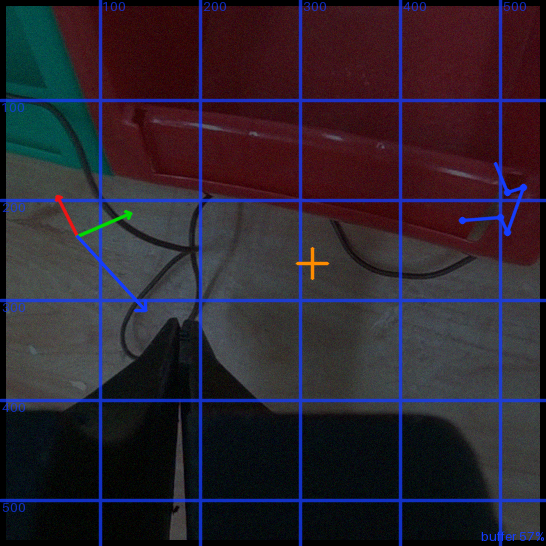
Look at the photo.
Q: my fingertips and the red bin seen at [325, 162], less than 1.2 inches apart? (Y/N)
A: N
